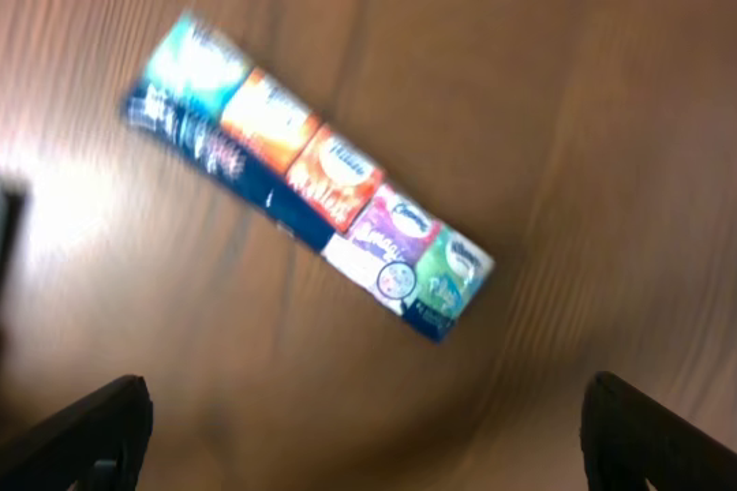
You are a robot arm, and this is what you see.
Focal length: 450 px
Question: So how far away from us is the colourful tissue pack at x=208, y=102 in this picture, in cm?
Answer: 27 cm

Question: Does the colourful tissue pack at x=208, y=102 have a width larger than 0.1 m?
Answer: No

